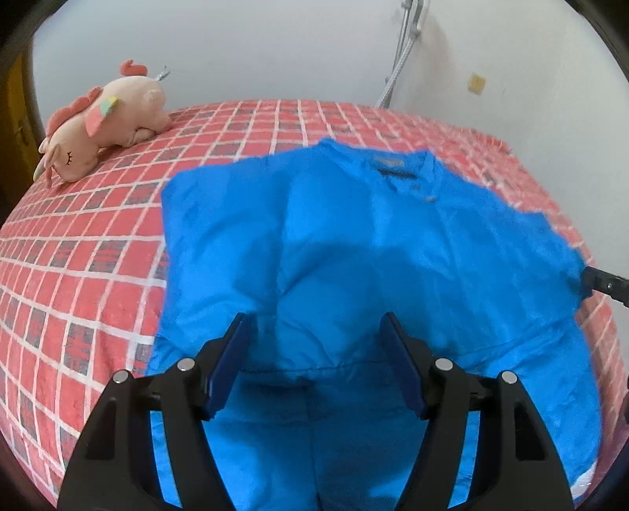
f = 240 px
From the camera's viewpoint, the closer of the surface at 221,279 and the jacket at 354,244 is the surface at 221,279.
The photo places the surface at 450,196 at a depth of 27.0cm.
Of the surface at 185,74 and the surface at 407,106, the one sitting further away is the surface at 407,106.
The surface at 407,106 and the jacket at 354,244 sit about 101.3cm from each other.
